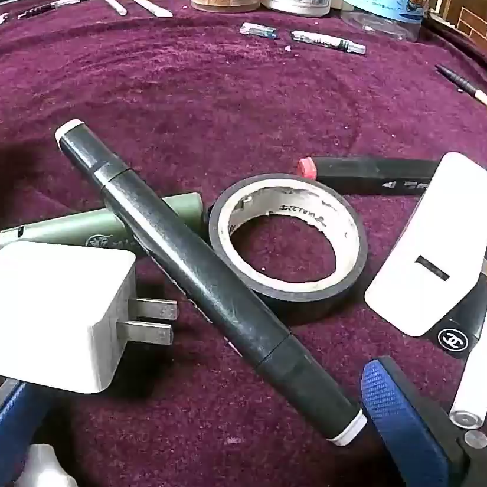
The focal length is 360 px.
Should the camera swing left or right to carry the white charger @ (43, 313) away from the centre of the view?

right

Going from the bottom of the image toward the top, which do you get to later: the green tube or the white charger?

the green tube

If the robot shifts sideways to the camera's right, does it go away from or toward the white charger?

away from

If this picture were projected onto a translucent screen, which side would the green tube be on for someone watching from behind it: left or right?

right

